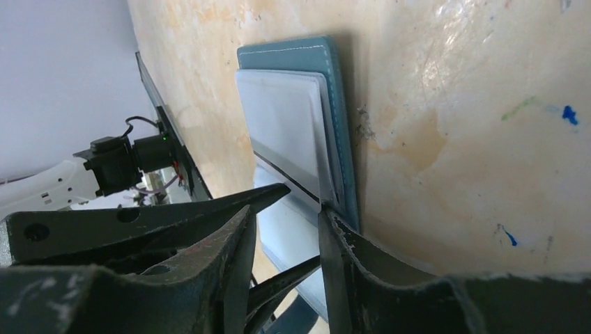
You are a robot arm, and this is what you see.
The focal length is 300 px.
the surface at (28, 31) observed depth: 57.9 cm
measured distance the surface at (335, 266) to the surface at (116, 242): 9.8 cm
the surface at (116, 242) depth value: 13.0 cm
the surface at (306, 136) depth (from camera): 13.2 cm
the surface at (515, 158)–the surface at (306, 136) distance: 7.8 cm
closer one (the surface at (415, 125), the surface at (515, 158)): The surface at (515, 158)
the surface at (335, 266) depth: 9.4 cm
